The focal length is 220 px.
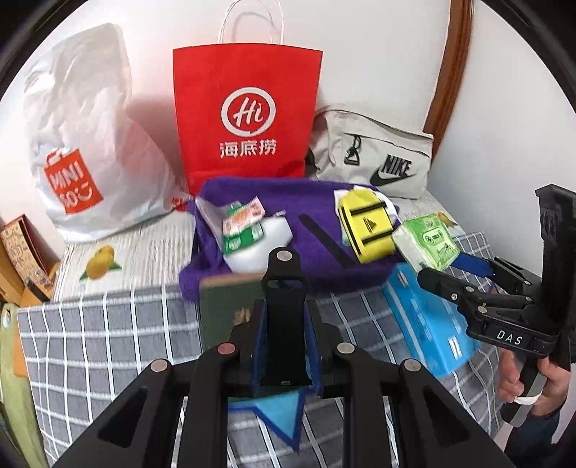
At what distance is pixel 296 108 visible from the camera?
1.006ft

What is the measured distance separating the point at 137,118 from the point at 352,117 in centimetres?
42.8

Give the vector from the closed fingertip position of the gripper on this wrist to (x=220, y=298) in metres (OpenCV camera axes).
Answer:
(-0.058, 0.009, 0.063)

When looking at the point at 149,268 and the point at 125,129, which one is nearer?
the point at 125,129

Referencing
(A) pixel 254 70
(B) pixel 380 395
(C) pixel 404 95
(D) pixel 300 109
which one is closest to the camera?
(B) pixel 380 395

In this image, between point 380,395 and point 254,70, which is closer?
point 380,395

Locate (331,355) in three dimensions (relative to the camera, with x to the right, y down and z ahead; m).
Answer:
(0.018, 0.040, 0.075)

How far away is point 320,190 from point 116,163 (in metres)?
0.34

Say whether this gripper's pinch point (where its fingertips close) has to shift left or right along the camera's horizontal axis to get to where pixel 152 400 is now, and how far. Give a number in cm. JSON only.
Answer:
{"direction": "left", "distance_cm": 4.1}

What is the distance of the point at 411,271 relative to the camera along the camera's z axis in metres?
0.25

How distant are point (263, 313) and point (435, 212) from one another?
56.0 cm

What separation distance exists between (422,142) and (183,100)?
20.82 inches

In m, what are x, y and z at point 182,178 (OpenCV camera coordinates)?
(-0.194, -0.138, 0.376)

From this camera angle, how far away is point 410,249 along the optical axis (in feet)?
0.54

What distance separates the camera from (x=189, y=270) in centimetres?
22.3

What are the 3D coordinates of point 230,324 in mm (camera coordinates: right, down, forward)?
(-46, 63, 178)

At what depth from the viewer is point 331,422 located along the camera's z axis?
17.3 centimetres

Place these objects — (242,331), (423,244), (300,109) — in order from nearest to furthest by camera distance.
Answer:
(242,331) < (423,244) < (300,109)

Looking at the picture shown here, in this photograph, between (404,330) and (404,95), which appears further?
(404,95)

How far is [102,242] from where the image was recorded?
11.09 inches

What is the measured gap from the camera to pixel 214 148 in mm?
324

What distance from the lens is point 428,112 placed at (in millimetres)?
506

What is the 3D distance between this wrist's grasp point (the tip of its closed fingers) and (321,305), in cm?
14.8

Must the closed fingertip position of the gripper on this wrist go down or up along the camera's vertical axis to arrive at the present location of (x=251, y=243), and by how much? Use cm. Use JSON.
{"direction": "up", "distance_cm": 4.3}

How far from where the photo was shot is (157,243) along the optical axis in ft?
0.98

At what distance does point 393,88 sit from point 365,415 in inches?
26.62

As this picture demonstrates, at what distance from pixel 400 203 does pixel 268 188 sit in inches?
12.22
